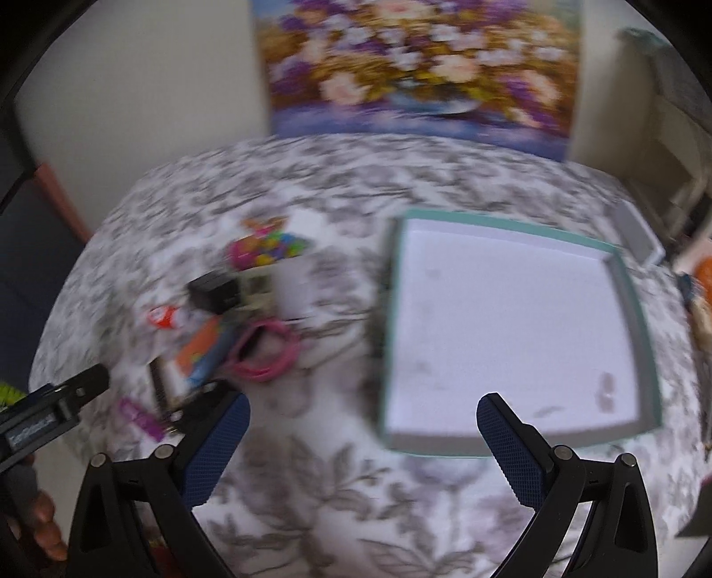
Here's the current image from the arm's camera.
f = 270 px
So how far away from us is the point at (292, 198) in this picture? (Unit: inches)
Roughly 13.5 inches.
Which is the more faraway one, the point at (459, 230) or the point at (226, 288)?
The point at (459, 230).
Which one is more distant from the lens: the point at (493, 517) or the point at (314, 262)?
The point at (314, 262).
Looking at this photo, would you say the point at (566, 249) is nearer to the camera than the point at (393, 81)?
Yes.
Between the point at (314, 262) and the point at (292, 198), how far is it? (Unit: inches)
Roughly 5.1 inches.
